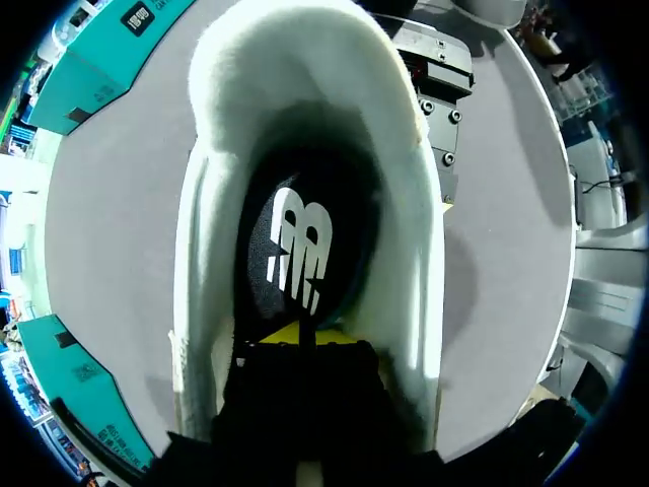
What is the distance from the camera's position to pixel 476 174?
132mm

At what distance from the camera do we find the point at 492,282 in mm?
132

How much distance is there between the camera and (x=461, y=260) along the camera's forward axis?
133 mm

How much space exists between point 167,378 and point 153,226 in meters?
0.152

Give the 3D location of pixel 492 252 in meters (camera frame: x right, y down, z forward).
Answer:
(0.142, 0.008, 0.132)

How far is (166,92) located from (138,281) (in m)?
0.194

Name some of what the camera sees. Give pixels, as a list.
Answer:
- shoe (304, 71)

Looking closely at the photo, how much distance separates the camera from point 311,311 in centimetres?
10.4

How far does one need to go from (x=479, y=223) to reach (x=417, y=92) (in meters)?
0.115

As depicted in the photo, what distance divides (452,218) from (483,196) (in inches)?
1.57

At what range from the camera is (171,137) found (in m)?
0.141

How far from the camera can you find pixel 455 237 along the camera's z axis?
5.25 inches

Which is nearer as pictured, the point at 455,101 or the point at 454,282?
the point at 455,101

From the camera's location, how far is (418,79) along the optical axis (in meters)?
0.064

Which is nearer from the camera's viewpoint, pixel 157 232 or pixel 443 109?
pixel 443 109

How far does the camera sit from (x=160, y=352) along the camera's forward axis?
144mm

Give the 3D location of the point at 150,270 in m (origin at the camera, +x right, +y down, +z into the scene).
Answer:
(-0.144, 0.024, 0.143)

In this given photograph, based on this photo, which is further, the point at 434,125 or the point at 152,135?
the point at 152,135
